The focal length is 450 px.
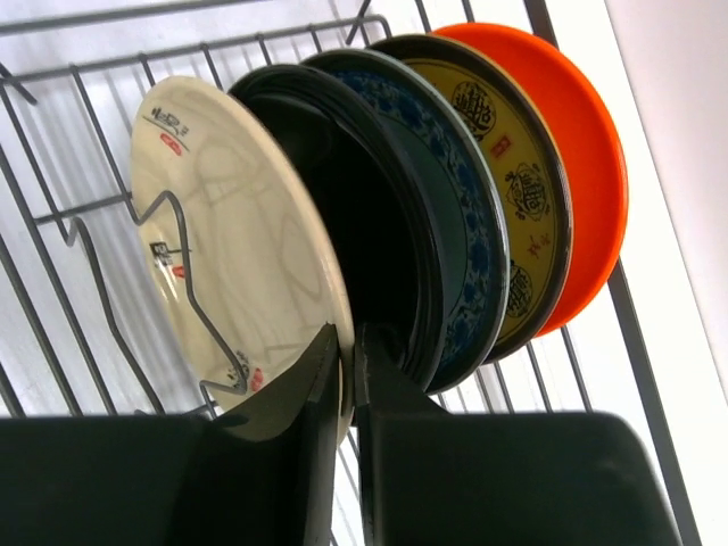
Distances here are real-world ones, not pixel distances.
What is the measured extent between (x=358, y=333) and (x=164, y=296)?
0.14 metres

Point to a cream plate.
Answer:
(229,228)

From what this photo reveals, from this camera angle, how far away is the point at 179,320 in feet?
0.74

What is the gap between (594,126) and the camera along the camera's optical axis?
6.42 inches

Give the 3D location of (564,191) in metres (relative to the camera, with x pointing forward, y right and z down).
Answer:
(0.152, 0.068, -0.029)

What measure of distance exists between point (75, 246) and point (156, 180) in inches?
2.89

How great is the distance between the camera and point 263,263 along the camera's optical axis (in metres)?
0.16

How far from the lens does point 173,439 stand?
0.04 m

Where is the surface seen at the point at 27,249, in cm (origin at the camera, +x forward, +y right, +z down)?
(21.5, -16.4, -1.3)

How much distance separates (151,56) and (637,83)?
1.199 ft

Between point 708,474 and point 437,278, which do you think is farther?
point 708,474

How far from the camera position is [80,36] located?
22.4cm

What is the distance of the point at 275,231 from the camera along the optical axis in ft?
0.48

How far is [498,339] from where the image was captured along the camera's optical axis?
19.3cm

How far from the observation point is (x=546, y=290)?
17.1cm

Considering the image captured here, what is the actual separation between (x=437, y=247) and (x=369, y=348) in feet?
0.14

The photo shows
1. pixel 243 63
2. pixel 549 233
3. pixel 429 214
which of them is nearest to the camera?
pixel 429 214

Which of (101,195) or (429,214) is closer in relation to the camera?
(429,214)
